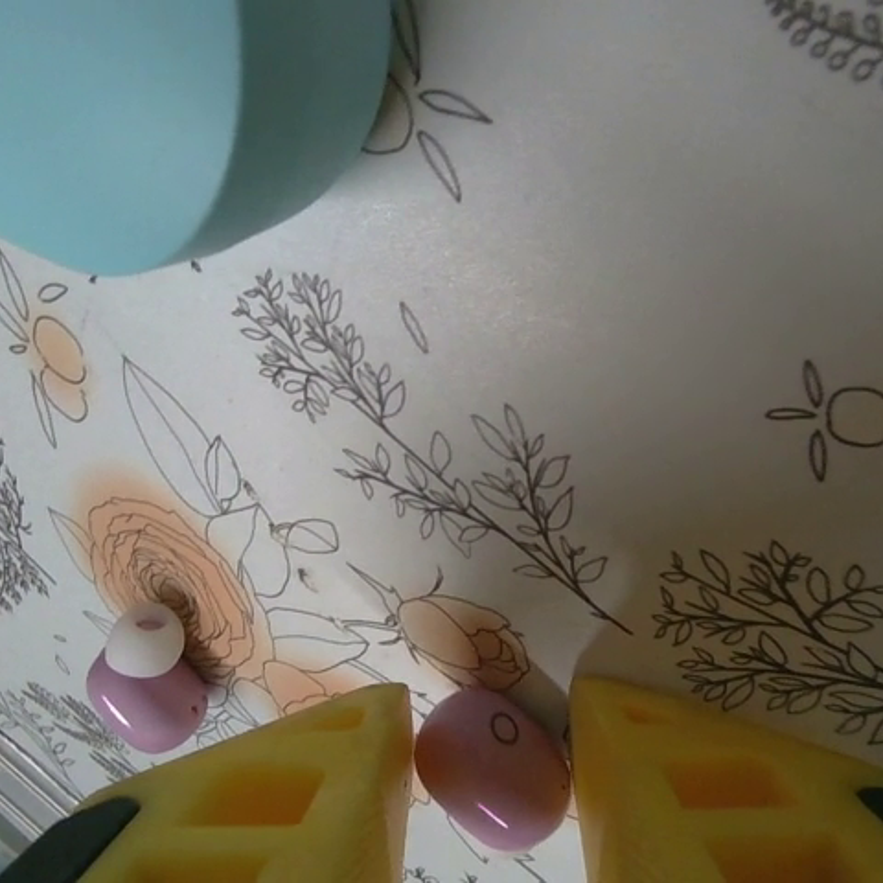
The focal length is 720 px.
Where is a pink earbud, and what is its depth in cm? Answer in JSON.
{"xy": [492, 775], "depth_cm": 8.9}
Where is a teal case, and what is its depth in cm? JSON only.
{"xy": [113, 111], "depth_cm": 5.0}
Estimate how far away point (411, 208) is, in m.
0.071
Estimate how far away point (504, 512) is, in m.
0.083
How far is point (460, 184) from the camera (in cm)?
6.7
